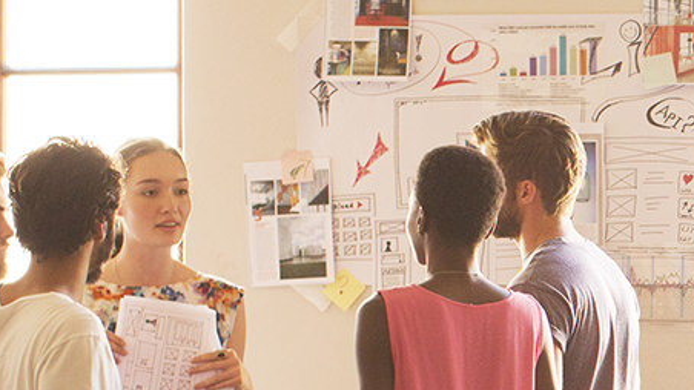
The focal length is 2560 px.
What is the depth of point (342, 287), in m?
6.83
